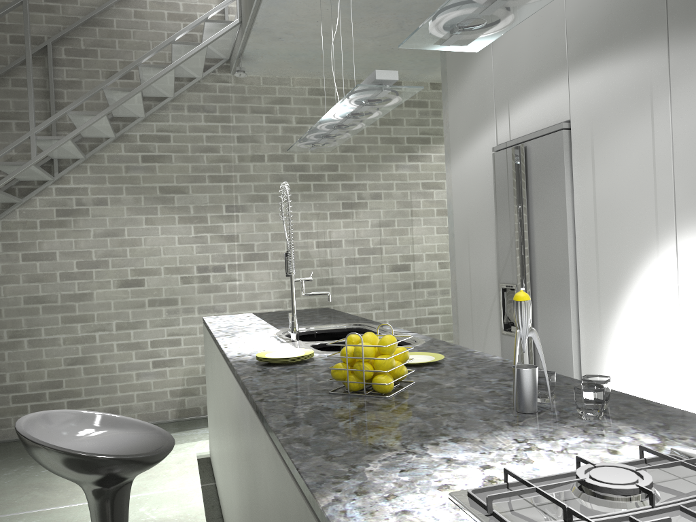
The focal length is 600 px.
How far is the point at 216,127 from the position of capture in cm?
529

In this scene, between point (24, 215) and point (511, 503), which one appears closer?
point (511, 503)

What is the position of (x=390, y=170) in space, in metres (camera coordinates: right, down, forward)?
(0.41, -0.87, 5.75)

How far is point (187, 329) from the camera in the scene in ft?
17.1

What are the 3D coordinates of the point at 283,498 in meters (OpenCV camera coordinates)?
(-0.14, 0.50, 1.27)

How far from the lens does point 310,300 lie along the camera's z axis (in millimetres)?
5524

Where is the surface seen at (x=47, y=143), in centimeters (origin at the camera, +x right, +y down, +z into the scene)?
(-210, -83, 423)

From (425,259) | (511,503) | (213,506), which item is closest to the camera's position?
(511,503)

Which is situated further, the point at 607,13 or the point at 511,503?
the point at 607,13

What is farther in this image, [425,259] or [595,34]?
[425,259]

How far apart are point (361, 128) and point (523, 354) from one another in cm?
168

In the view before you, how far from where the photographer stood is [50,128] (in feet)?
16.1

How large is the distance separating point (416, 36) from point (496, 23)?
244mm

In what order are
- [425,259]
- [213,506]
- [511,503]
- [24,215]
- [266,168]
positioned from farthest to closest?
[425,259], [266,168], [24,215], [213,506], [511,503]

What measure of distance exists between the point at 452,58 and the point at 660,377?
9.12 ft

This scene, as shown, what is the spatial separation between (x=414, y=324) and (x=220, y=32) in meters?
3.11

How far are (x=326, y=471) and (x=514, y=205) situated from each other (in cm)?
289

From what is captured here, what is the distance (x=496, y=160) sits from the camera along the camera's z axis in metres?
3.90

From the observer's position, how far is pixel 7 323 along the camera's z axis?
4.82 meters

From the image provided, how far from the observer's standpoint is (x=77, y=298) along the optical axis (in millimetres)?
4962

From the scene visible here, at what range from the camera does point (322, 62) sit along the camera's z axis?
16.8ft

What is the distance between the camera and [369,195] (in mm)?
5690

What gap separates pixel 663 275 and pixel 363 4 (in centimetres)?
253
